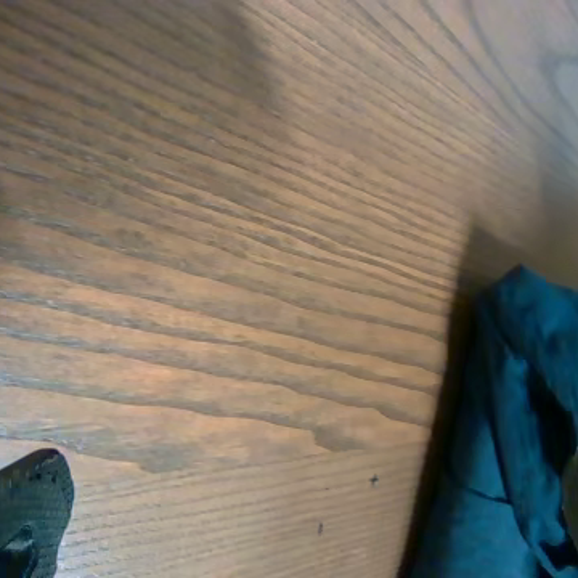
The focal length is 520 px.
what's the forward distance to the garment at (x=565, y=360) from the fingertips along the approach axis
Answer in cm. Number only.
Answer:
16
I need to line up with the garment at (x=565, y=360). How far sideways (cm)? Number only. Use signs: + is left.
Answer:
-13
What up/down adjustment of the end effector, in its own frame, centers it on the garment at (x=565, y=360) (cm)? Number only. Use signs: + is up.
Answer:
-8
